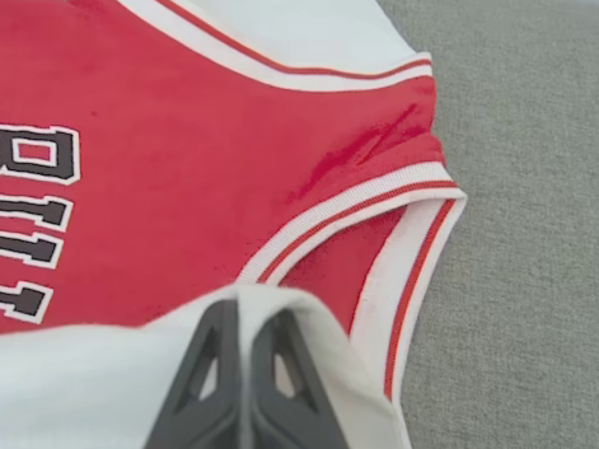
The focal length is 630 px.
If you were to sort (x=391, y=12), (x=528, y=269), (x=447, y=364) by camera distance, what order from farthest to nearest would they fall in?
(x=391, y=12)
(x=528, y=269)
(x=447, y=364)

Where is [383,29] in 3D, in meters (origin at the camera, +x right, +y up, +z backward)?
(0.038, 0.088, -0.288)

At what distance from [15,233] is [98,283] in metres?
0.036

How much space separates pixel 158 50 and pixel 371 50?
0.302 ft

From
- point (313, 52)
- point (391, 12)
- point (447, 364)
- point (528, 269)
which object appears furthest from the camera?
point (391, 12)

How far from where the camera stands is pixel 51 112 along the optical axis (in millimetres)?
243

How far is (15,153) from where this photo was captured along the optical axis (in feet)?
0.753

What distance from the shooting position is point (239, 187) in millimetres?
236

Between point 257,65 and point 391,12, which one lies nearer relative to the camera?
point 257,65

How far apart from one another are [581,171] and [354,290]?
0.128 m

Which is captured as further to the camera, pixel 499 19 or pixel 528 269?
pixel 499 19

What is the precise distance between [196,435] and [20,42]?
0.236m

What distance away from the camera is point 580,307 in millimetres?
241

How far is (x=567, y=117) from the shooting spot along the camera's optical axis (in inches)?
11.84

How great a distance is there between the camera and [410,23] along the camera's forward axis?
0.324 meters

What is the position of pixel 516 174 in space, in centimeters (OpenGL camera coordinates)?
(9.2, 2.1, -27.2)

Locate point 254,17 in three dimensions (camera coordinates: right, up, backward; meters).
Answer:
(-0.020, 0.093, -0.284)

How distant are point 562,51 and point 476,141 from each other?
9.7 cm

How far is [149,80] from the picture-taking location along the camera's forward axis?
0.844 feet

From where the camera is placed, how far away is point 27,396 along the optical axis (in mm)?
123

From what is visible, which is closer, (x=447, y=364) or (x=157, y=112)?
(x=447, y=364)

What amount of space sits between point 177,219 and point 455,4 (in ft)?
0.699

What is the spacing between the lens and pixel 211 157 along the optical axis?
0.794 feet
